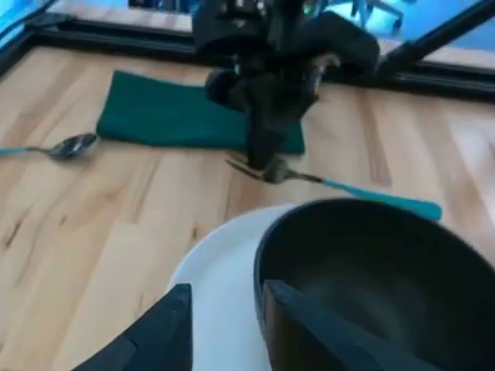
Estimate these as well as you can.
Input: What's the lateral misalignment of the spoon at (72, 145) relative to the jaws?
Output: 5.2 inches left, more or less.
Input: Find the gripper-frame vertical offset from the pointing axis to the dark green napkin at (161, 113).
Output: Jog 0.9 inches up.
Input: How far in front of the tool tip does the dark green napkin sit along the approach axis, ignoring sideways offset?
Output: About 15.4 inches, forward only.
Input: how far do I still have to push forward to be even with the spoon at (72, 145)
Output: The spoon at (72, 145) is 12.9 inches ahead.
